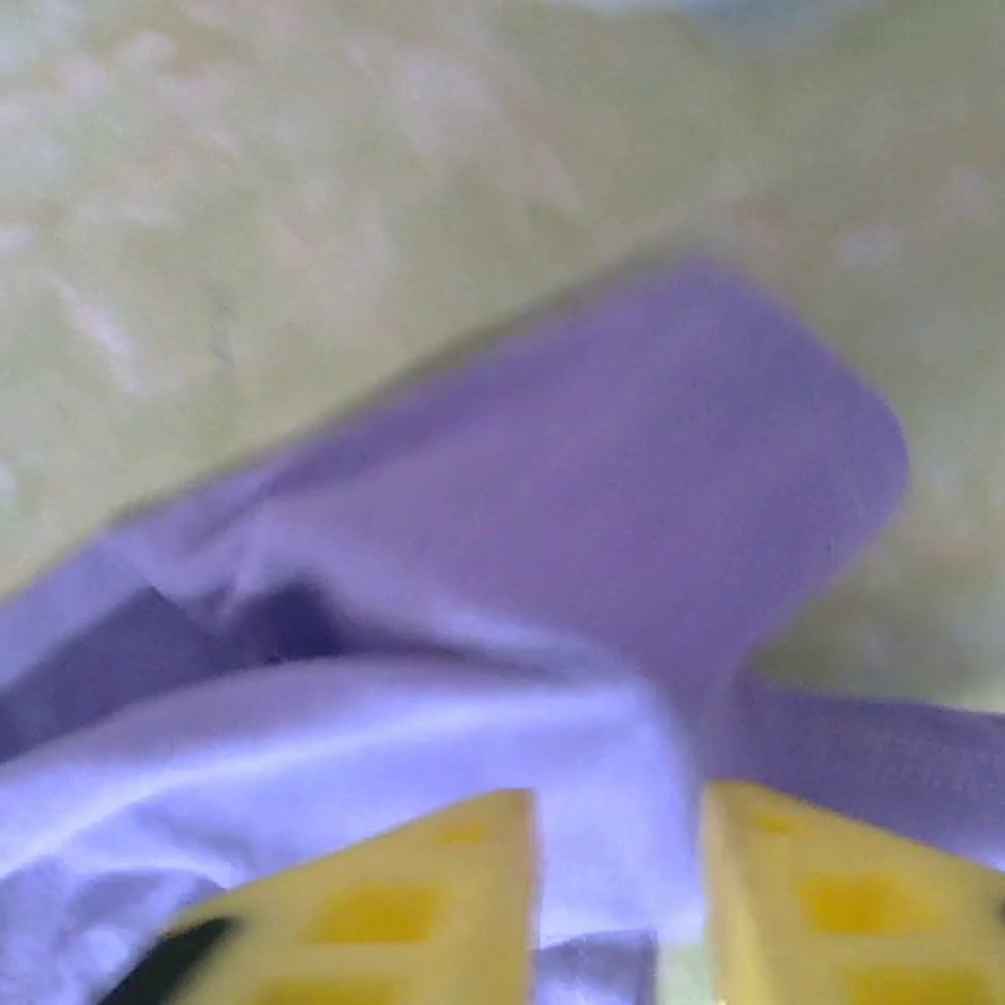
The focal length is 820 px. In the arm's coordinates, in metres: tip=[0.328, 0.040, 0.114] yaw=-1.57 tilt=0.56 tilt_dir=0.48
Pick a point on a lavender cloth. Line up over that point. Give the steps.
Lavender cloth: at (518, 576)
Where the gripper would land: (728, 691)
Gap right in the picture ≈ -0.046 m
Gap up in the picture ≈ 0.026 m
Picture right, in the arm's axes = (cos(yaw), sin(yaw)) = (cos(-1.57), sin(-1.57)) = (0.001, -1.000)
Picture up, in the arm's axes = (-sin(yaw), cos(yaw)) = (1.000, 0.001)
Move = gap right · picture right + gap up · picture up = -0.046 · (0.001, -1.000) + 0.026 · (1.000, 0.001) = (0.026, 0.046) m
Goal = tip + move = (0.328, 0.040) + (0.026, 0.046) = (0.354, 0.086) m
Length of the move = √(0.026² + 0.046²) = 0.053 m
Lined up to begin with (within 0.02 m)? 0.053 ≥ 0.02, so no
